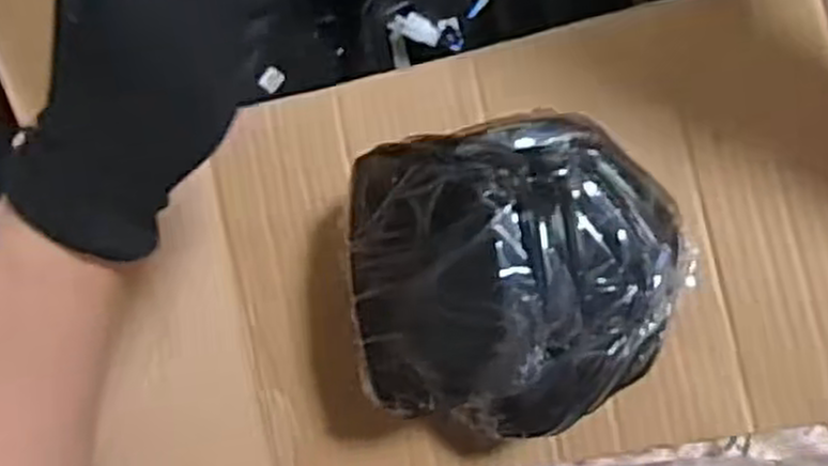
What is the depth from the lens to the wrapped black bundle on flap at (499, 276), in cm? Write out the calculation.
Opposite edges: (350, 276), (691, 276)
Real span across the view ≈ 15.4 cm
Span in the image = 691 − 350 = 341 px
Focal length ≈ 840 px
Depth = focal length × real span / span in the image = 840 × 15.4 / 341 = 37.9 cm
